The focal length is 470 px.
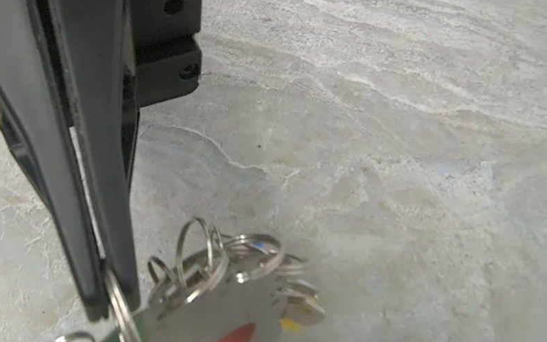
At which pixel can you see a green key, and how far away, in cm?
[132, 334], 9.2 cm

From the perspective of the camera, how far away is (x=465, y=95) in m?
0.380

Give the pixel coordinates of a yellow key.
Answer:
(291,325)

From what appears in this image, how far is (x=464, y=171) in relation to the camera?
343mm

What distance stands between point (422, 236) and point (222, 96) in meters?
0.145

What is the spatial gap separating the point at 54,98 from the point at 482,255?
27.4cm

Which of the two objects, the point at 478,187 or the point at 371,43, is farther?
the point at 371,43

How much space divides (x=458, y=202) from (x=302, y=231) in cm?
10.0

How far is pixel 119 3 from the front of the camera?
0.104 meters

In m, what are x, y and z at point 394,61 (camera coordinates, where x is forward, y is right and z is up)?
(0.387, 0.085, 0.080)

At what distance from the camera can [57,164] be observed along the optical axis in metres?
0.090

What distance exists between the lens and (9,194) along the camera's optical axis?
256mm

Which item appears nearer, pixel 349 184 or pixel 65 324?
pixel 65 324

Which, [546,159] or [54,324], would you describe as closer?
[54,324]

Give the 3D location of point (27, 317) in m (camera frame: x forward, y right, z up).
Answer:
(0.227, -0.127, -0.072)

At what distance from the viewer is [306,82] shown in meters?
0.356

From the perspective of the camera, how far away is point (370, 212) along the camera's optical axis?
1.018 feet

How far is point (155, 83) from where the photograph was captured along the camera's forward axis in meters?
0.158
